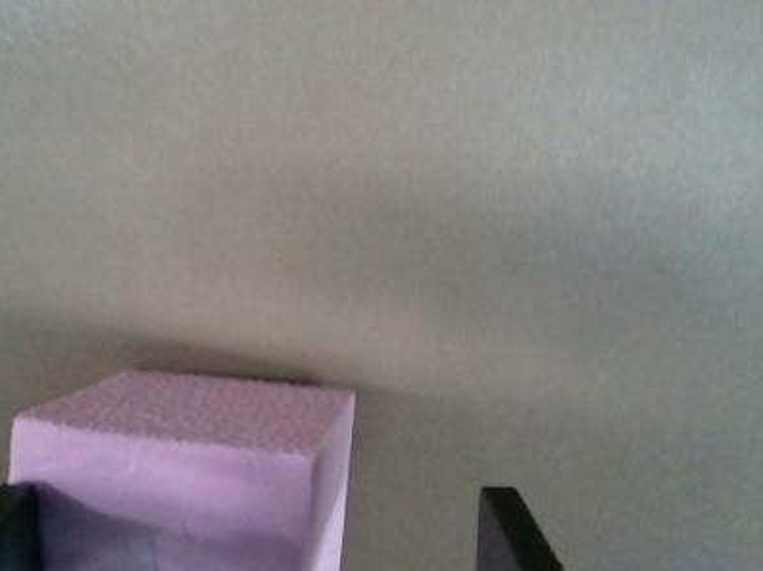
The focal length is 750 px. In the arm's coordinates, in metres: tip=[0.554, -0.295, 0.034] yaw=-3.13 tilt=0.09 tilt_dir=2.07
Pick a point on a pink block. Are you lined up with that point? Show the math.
Pink block: pixel (193, 489)
Spot straight below the gripper: (261, 524)
Offset right in the picture ≈ -0.012 m
Offset up in the picture ≈ 0.018 m
Picture right, in the arm's axes = (cos(yaw), sin(yaw)) = (cos(-3.13), sin(-3.13)) = (-1.000, -0.012)
Picture up, in the arm's axes = (-sin(yaw), cos(yaw)) = (0.012, -1.000)
Move = offset right × picture right + offset up × picture up = -0.012 × (-1.000, -0.012) + 0.018 × (0.012, -1.000) = (0.012, -0.018) m
New position = tip + move = (0.554, -0.295) + (0.012, -0.018) = (0.566, -0.313) m
Distance to move = √(0.012² + (-0.018)²) = 0.022 m
Lined up (within 0.02 m)? 0.022 ≥ 0.02, so no
